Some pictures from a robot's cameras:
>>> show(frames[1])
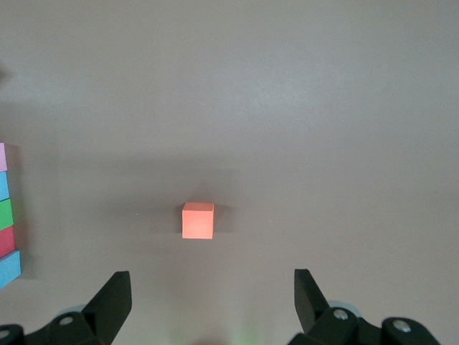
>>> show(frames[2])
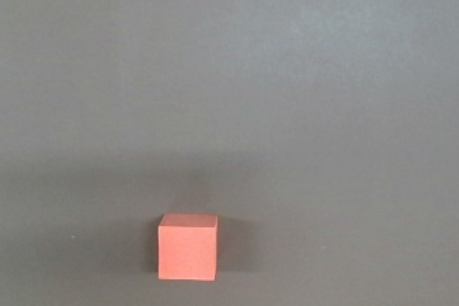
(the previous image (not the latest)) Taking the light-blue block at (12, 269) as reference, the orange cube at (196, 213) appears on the right side in the photo.
